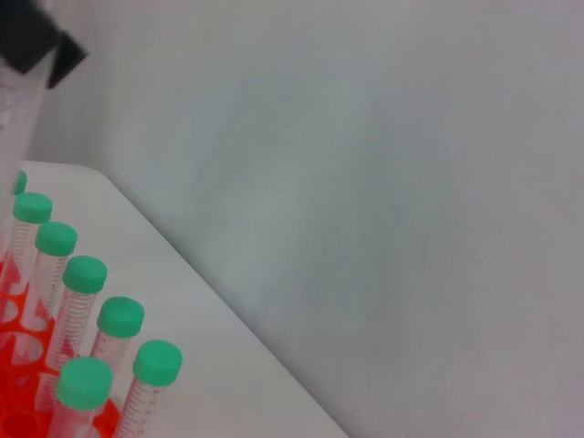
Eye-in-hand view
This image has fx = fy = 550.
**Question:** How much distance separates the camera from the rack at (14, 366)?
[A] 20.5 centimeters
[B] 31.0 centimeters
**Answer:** B

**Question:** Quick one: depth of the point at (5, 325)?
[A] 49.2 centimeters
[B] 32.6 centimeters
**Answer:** B

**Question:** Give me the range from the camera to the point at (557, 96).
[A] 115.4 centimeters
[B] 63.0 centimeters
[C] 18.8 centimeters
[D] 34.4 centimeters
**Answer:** D

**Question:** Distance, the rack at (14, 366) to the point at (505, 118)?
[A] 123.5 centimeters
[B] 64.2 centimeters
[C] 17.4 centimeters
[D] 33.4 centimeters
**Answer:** D

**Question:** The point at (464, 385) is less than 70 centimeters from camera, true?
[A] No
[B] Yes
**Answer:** B

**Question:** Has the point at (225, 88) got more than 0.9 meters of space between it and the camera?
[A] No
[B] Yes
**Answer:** A

